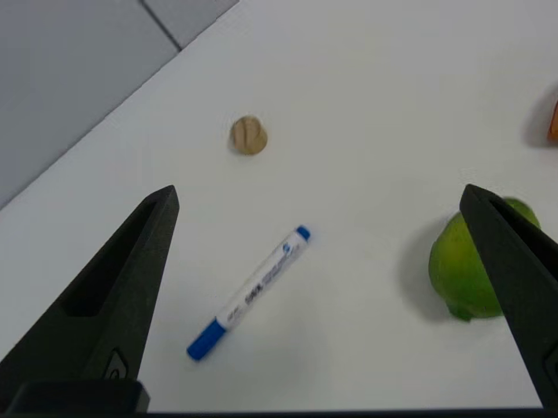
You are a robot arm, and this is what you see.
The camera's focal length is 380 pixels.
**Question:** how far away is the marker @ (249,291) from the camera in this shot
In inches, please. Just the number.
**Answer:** 12.3

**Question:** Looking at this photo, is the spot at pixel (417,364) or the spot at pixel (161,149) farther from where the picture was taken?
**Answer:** spot at pixel (161,149)

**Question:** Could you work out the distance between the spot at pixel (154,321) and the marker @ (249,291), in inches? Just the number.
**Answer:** 4.1

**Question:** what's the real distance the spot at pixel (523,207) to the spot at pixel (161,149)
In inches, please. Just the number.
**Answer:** 13.6

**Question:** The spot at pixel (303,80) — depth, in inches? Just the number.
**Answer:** 15.1

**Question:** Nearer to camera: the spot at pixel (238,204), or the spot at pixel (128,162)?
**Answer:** spot at pixel (238,204)

